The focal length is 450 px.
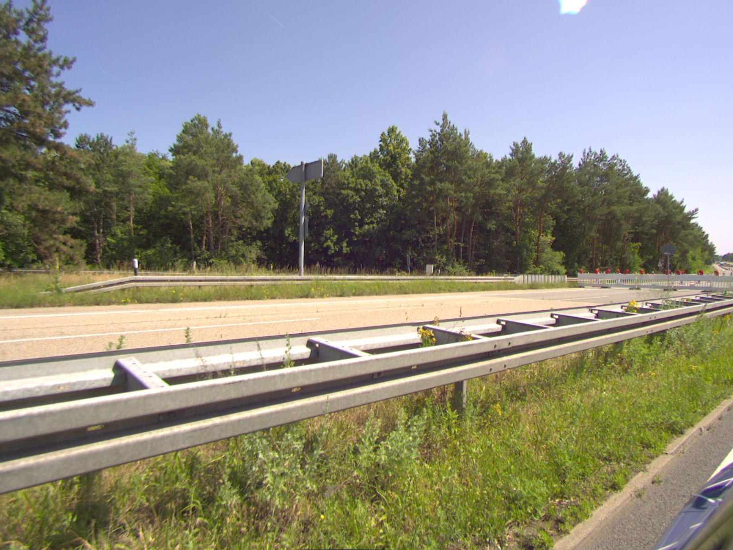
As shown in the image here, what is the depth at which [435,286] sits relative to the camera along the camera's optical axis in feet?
75.2

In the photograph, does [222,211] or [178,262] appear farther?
[222,211]

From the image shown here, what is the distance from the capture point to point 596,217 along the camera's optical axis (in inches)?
2612

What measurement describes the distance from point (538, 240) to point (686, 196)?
4213 centimetres

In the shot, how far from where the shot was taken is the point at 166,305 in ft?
40.3

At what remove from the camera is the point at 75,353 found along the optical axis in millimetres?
5439

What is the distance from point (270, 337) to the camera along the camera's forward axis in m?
7.03

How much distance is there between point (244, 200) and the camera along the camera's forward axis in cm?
4133

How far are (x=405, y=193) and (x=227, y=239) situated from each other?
66.9 feet

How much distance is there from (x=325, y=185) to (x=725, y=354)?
4337 centimetres

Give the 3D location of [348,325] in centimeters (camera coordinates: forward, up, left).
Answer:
(863, -93, 34)

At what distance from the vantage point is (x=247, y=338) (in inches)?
267

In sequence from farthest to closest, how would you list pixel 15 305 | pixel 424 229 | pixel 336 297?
pixel 424 229 > pixel 336 297 > pixel 15 305

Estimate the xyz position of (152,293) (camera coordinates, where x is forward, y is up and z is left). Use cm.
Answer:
(1346, -54, 647)

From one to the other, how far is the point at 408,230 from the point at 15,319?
4152 cm

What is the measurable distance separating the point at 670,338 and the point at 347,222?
43102 millimetres

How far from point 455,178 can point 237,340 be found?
1549 inches

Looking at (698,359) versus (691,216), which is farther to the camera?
(691,216)

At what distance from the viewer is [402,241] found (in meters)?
49.5

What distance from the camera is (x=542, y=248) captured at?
52591 millimetres

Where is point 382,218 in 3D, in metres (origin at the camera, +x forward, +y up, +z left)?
(53.63, 6.35, -1.82)

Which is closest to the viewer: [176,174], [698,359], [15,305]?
[698,359]

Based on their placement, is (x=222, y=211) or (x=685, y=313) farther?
(x=222, y=211)
